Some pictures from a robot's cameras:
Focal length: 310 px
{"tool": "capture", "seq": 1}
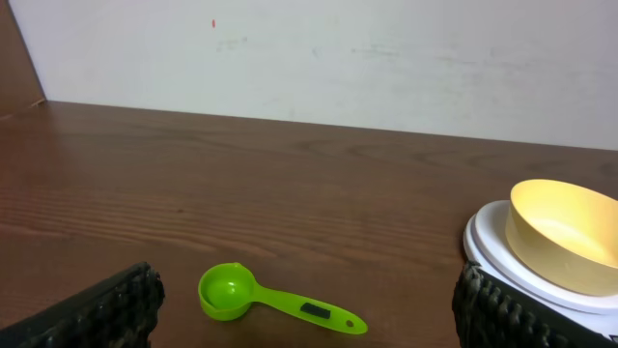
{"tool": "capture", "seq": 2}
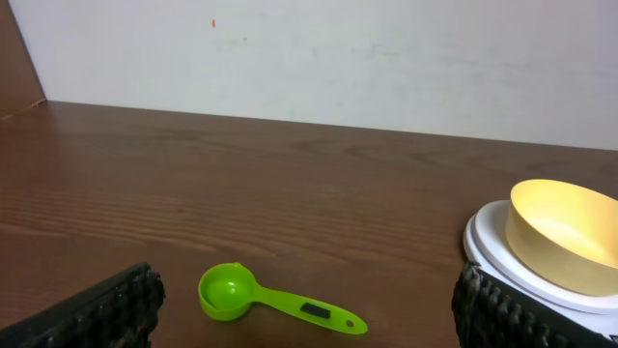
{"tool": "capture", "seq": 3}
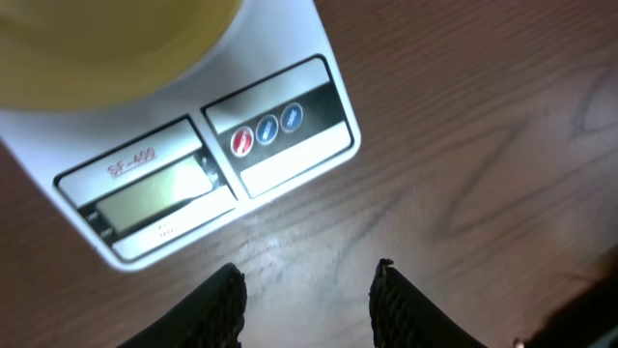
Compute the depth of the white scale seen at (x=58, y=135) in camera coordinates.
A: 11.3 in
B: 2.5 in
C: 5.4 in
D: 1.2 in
C

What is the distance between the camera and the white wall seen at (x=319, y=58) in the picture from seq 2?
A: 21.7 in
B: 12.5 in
A

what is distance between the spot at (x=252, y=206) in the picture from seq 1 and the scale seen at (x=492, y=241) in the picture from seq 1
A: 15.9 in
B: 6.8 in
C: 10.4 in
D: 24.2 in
C

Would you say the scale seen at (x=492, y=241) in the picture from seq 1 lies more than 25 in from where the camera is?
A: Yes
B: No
B

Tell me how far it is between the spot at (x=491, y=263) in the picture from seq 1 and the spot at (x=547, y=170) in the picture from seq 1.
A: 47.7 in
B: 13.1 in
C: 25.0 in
B

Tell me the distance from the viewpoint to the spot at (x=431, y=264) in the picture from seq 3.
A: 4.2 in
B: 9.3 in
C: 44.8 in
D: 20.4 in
B

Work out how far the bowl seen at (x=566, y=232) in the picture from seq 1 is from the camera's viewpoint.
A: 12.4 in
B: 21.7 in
A

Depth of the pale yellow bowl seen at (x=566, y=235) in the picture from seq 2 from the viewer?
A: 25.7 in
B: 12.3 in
B

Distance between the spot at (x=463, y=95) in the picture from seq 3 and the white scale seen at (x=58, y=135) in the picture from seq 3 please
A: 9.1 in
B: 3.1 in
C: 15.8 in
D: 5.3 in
A

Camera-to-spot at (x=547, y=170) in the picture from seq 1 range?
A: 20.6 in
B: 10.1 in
A

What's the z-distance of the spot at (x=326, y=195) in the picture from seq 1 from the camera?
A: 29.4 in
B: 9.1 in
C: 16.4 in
C

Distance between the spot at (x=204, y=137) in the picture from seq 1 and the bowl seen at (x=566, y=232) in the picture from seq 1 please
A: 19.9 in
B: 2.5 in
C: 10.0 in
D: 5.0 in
A

